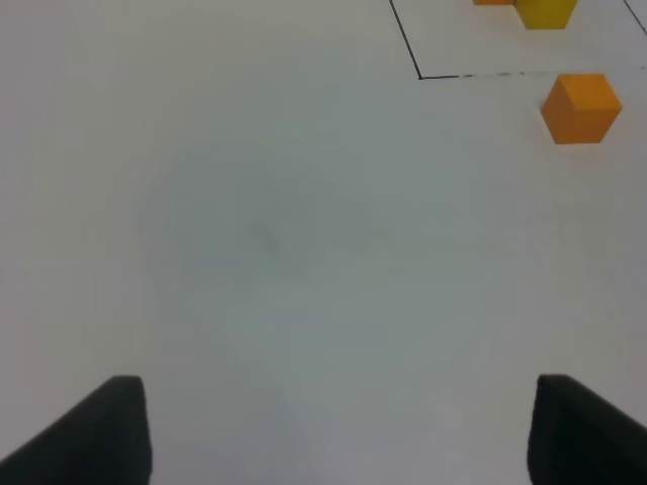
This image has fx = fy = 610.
- What's nearer the camera in this picture, the spot at 153,286 or the spot at 612,15?
= spot at 153,286
- What's nearer the camera in this picture, the spot at 167,277 or the spot at 191,158?
= spot at 167,277
- What's nearer the camera in this picture, the spot at 397,341 or the spot at 347,142?
= spot at 397,341
- how far away is the spot at 438,425 from the camera in this shot
Give it in mm. Leave out the unit.
= 345
- dist the spot at 612,15 to the spot at 153,286 (mm)? Leave out the unit.
= 517
